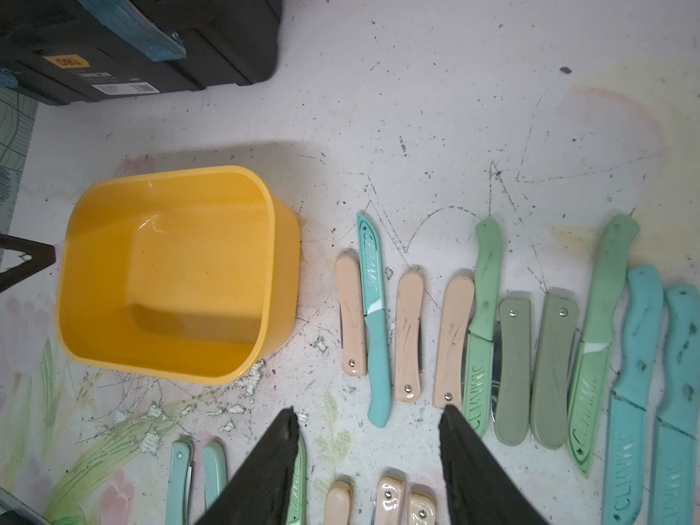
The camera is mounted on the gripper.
Q: how far is the surface at (x=433, y=346) from the surface at (x=47, y=201) in real life
Roughly is fine.
A: About 22 inches apart.
Q: Give the depth of the surface at (x=694, y=386) relative to the camera. Roughly is fine.
A: 7 inches, roughly.
Q: Between the surface at (x=433, y=346) and the surface at (x=106, y=96), which is nearer the lens?
A: The surface at (x=433, y=346) is closer to the camera.
Q: Could you estimate how far the surface at (x=435, y=382) is from the camera? Roughly is fine.
A: Roughly 9 inches from the viewpoint.
Q: Is the surface at (x=475, y=373) more remote from the camera than the surface at (x=47, y=201)? Reply YES or NO.
A: NO
Q: What's the depth to the surface at (x=193, y=211)? Roughly is fine.
A: 13 inches or so.
Q: Straight-line distance, the surface at (x=193, y=211) to the surface at (x=475, y=373)? Roughly is fine.
A: Close to 13 inches.
